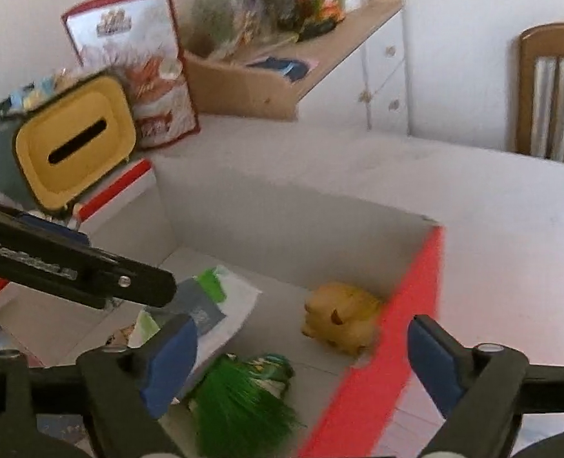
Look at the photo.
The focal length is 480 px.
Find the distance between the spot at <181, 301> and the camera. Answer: 349 millimetres.
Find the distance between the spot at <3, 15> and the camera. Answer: 594 millimetres.
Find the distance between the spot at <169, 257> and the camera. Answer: 492 millimetres.
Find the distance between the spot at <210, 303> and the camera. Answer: 350 millimetres.
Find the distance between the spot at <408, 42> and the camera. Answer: 1152 millimetres.
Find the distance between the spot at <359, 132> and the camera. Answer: 634 millimetres.
